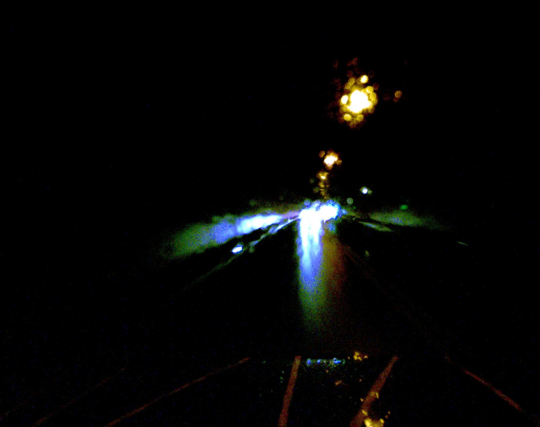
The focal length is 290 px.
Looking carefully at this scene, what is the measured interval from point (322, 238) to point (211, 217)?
6353 mm

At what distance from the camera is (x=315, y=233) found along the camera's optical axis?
717 inches

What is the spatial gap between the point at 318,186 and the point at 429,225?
30734 mm

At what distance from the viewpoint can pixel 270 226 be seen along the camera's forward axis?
81.8 ft

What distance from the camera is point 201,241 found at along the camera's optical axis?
33.9 ft

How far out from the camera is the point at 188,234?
9.37 metres

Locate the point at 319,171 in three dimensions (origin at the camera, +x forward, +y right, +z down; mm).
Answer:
(26429, 4584, -3891)

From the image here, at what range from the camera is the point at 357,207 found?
40494 millimetres

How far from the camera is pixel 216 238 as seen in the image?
11798 mm

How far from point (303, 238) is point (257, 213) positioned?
6929 mm

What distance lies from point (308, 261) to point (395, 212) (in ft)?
47.4

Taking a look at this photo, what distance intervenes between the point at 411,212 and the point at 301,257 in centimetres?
1112

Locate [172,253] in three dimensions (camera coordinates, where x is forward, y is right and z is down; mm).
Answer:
(8057, -2588, 1068)

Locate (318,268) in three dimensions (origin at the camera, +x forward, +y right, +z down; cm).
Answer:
(794, 134, 154)

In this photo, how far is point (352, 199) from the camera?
47524 mm

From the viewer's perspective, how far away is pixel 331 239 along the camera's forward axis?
49.9ft

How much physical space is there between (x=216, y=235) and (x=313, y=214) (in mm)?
31871

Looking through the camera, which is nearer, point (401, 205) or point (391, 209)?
point (401, 205)

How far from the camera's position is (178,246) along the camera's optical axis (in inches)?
334
